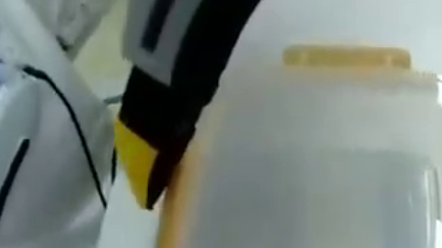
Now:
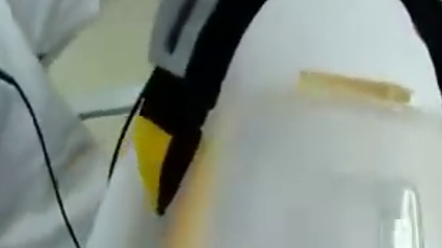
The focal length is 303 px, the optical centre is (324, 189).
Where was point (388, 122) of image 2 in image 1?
[397, 94]
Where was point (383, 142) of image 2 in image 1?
[392, 116]
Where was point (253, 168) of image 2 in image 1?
[253, 153]
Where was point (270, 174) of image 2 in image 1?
[270, 158]
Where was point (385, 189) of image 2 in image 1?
[393, 169]
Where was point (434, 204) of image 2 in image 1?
out of view
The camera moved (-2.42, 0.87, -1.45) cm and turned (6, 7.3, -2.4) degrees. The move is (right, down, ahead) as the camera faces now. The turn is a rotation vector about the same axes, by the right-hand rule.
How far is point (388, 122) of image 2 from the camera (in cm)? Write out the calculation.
In image 1: (397, 94)
Lens distortion: too large to triangulate
Depth ≈ 24.9 cm
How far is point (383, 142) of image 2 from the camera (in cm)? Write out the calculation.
In image 1: (392, 116)
Lens distortion: small
Without the rotation = (392, 116) rotated by (-6, -7.3, 2.4) degrees = (354, 152)
Disparity in x = 354 - 383 = -29 px
Pixels from centre = 354 - 324 = 30 px
Depth = (focal length · move right - pixels from centre · move ahead) / disparity = (303 · (-2.42) - 30 · (-1.45)) / (-29) = (-733.26 - (-43.5)) / (-29) = -689.76 / (-29) = 23.8 cm
